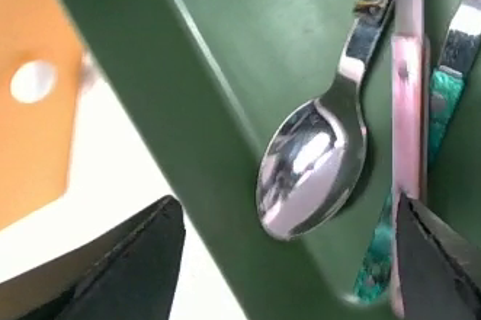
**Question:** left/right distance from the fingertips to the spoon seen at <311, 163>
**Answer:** 5 millimetres to the right

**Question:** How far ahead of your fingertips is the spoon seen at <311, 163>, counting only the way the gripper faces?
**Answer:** 59 millimetres

